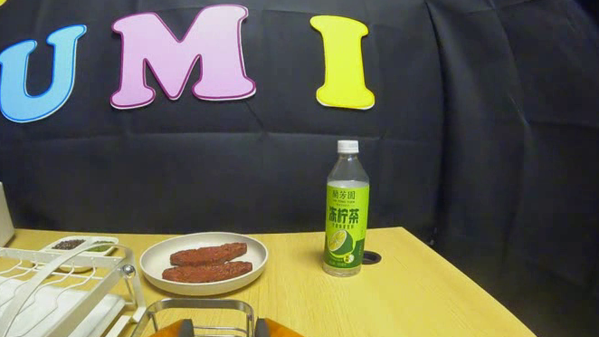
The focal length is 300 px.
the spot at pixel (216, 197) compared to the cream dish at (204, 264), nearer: the cream dish at (204, 264)
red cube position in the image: not in the image
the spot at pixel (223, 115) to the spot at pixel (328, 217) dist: 16 in
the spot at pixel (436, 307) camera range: 12 in
